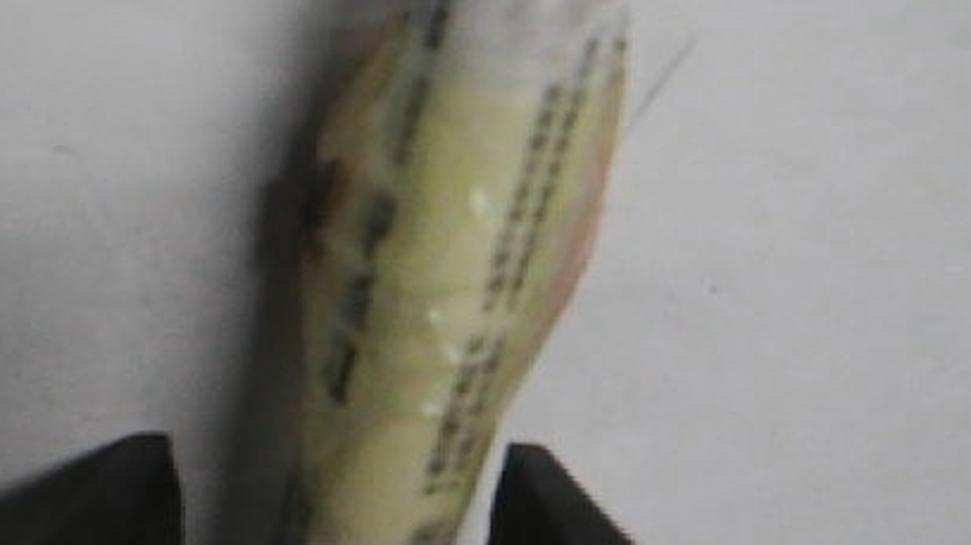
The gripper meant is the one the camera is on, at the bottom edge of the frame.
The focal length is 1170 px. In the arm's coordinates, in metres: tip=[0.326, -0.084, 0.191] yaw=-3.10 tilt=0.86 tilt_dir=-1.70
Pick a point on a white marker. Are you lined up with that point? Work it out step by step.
White marker: at (467, 312)
Going straight down, the gripper lands at: (333, 526)
Offset right in the picture ≈ 0.002 m
Offset up in the picture ≈ 0.009 m
Picture right, in the arm's axes = (cos(yaw), sin(yaw)) = (cos(-3.10), sin(-3.10)) = (-0.999, -0.042)
Picture up, in the arm's axes = (-sin(yaw), cos(yaw)) = (0.042, -0.999)
Move = offset right * picture right + offset up * picture up = 0.002 * (-0.999, -0.042) + 0.009 * (0.042, -0.999) = (-0.002, -0.009) m
Goal = tip + move = (0.326, -0.084) + (-0.002, -0.009) = (0.324, -0.093) m
Length of the move = sqrt((-0.002)^2 + (-0.009)^2) = 0.009 m
Lined up (within 0.02 m)? 0.009 < 0.02, so yes
